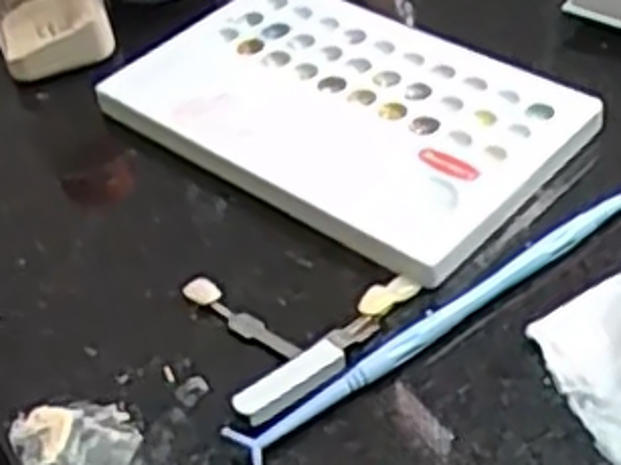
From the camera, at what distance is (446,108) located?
38.2 cm

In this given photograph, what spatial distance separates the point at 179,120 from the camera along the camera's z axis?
39.2cm

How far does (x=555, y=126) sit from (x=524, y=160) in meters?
0.02

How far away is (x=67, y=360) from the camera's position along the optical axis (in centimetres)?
33.5

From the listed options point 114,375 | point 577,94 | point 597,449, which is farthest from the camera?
point 577,94

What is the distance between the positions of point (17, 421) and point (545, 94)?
7.70 inches

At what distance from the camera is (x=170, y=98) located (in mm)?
404

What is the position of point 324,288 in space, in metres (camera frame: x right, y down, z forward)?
(0.004, 0.016, 0.338)

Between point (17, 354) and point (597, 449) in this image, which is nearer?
point (597, 449)

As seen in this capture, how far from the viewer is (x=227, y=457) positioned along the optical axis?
301 millimetres

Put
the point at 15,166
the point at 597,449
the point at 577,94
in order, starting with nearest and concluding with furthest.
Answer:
the point at 597,449 → the point at 577,94 → the point at 15,166

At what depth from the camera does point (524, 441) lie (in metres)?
0.29

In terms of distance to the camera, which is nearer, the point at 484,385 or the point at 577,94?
the point at 484,385

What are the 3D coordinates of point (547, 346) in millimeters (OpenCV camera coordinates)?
(64, 31, 308)

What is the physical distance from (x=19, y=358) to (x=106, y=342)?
27 mm

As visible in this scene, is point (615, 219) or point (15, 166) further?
point (15, 166)

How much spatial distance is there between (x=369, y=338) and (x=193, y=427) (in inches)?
2.13

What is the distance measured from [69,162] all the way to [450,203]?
0.20 metres

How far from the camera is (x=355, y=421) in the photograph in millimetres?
306

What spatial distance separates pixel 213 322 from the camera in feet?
1.11

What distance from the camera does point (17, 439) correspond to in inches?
12.44

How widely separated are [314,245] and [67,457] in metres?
0.10

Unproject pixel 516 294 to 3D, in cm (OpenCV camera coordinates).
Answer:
(6.0, 1.8, 33.2)
